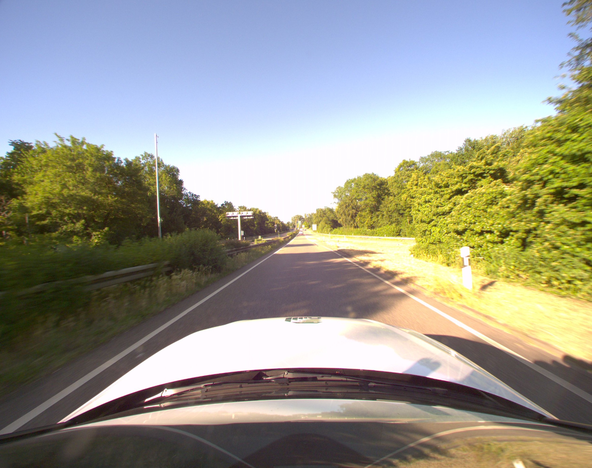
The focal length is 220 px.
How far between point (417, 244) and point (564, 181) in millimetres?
9776

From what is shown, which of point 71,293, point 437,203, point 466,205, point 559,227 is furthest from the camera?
point 437,203

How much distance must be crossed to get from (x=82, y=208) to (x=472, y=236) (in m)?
23.8

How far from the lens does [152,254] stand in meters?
5.89

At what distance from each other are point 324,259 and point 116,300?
9792 millimetres

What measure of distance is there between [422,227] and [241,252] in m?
11.9

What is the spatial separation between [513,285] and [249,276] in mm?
8506

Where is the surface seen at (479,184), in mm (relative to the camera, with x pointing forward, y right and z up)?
(11292, 9115, 2414)

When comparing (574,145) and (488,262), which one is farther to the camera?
(488,262)

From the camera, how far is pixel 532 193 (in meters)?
6.47

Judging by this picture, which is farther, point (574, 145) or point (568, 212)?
point (568, 212)

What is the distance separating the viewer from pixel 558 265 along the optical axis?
228 inches

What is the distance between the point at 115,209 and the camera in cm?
1685

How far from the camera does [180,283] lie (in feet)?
20.0

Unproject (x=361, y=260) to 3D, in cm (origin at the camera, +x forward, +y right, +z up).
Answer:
(1191, 330, -149)

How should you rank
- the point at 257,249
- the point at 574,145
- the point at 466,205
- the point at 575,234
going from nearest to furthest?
the point at 574,145 → the point at 575,234 → the point at 466,205 → the point at 257,249

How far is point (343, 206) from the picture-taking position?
75651mm

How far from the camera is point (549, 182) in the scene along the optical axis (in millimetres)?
5858

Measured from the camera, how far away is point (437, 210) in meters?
13.2

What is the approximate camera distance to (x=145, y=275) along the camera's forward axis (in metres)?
5.57

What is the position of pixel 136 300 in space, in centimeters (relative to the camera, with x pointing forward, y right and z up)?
(486, -360, -147)

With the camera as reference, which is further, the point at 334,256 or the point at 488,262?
the point at 334,256

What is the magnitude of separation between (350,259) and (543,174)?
840 cm
